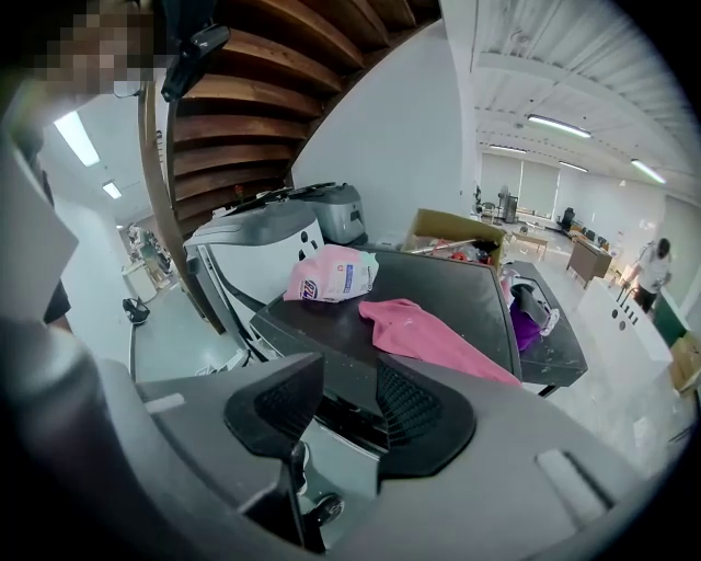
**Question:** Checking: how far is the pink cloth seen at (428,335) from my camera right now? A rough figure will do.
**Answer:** 11 inches

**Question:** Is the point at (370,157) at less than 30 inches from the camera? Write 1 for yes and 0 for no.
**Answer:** 0

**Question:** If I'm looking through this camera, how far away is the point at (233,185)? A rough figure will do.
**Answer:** 52 inches

